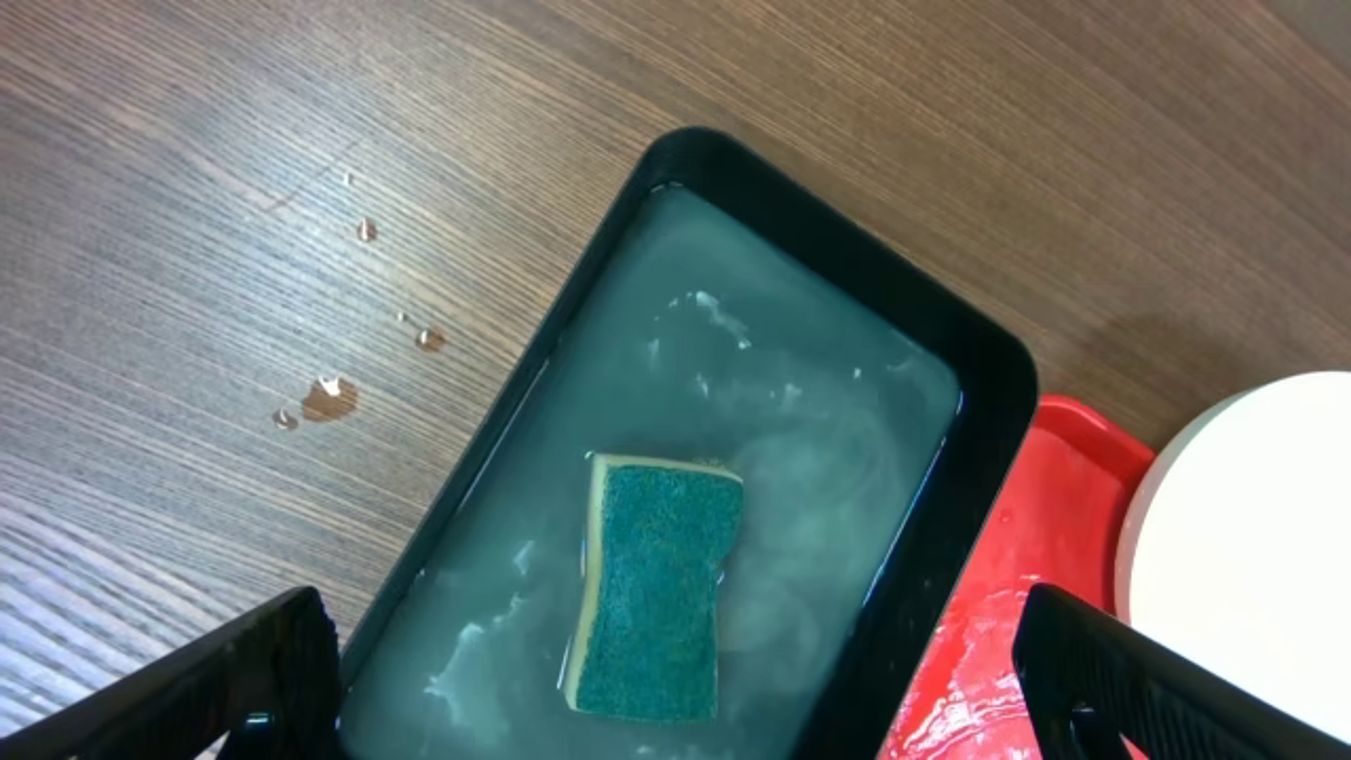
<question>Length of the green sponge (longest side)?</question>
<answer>It measures roughly 9.1 cm.</answer>
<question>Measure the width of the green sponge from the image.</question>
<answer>Somewhere near 4.8 cm.</answer>
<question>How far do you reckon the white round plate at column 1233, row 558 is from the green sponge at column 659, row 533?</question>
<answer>~29.9 cm</answer>
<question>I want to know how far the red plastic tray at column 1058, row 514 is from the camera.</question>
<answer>Maybe 32.3 cm.</answer>
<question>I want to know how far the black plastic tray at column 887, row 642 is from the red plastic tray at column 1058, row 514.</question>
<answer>11.5 cm or so.</answer>
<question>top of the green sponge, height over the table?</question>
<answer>Its top is 3.1 cm up.</answer>
